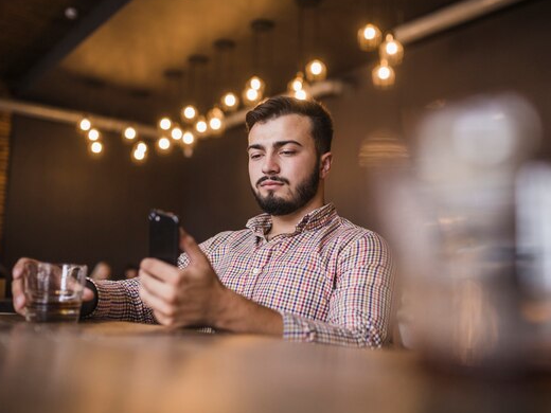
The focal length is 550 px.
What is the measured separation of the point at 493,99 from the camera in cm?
389

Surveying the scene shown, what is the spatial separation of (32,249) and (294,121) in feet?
17.8

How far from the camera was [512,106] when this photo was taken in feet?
12.3

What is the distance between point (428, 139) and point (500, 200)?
2.77 ft

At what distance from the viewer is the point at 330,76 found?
529cm

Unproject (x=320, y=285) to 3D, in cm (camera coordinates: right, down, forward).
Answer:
(11, 20, 139)

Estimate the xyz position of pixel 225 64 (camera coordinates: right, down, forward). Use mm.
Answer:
(-458, -1300, 5046)

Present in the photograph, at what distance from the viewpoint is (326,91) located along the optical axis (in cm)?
524

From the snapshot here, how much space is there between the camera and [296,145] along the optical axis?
1606 millimetres

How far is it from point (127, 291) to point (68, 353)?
989 mm

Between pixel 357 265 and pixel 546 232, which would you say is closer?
pixel 357 265

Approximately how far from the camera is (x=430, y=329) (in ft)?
1.27

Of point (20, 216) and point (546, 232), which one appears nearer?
point (546, 232)

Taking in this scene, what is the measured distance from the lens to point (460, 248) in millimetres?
4068

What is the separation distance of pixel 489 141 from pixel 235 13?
2.07 meters

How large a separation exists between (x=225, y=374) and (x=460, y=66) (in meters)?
4.23

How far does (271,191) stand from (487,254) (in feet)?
8.53

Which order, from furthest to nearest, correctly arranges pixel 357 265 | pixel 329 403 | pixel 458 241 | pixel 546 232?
pixel 458 241 > pixel 546 232 > pixel 357 265 > pixel 329 403

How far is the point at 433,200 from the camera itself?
14.2 ft

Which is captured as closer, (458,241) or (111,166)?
(458,241)

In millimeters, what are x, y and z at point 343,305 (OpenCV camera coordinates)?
(154, 223, 1237)

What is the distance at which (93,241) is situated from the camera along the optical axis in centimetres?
671

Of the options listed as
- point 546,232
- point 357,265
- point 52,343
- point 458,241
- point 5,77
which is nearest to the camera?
point 52,343
